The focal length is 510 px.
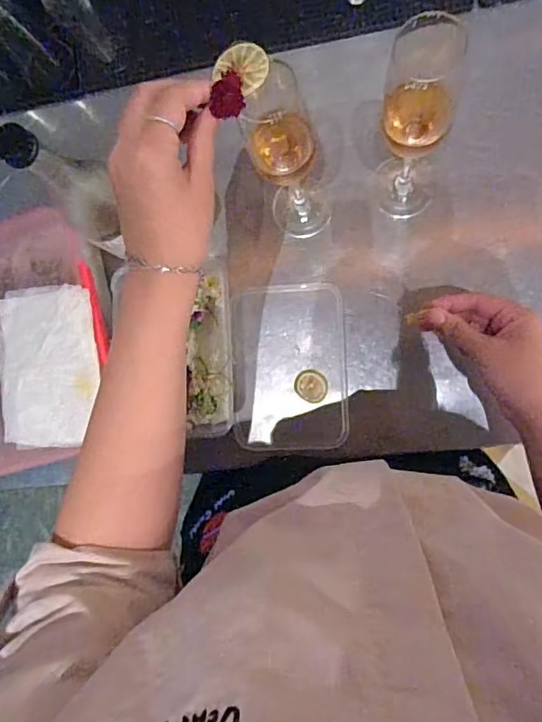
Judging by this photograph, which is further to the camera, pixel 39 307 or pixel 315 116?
pixel 315 116

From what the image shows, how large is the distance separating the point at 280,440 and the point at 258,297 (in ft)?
0.519

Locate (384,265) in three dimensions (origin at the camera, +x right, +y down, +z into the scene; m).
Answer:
(0.121, -0.101, 0.538)

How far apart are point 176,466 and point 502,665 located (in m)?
0.225

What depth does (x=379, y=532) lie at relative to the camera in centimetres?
28.5

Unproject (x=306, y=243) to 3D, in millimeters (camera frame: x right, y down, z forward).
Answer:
(39, -129, 554)

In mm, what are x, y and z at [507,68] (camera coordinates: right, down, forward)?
(239, -295, 510)

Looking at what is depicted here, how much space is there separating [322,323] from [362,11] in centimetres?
33.7

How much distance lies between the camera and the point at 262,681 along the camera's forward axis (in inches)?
7.86

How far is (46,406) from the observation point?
0.497 meters

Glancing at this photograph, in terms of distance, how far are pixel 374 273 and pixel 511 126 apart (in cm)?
20.0

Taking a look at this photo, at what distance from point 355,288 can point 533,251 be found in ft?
0.588

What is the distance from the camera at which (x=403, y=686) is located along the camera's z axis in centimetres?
20.2

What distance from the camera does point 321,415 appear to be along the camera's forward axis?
1.767 feet

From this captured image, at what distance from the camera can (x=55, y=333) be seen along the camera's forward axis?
49.9 cm

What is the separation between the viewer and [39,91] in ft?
2.042

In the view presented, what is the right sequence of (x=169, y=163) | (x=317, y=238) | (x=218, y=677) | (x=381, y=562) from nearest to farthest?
(x=218, y=677) < (x=381, y=562) < (x=169, y=163) < (x=317, y=238)

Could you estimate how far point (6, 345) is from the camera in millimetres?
505

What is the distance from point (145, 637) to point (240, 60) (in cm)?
33.7

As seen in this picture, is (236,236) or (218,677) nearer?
(218,677)

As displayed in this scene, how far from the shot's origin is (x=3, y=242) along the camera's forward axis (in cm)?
55.9

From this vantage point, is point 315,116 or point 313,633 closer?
point 313,633

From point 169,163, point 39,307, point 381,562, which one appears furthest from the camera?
point 39,307
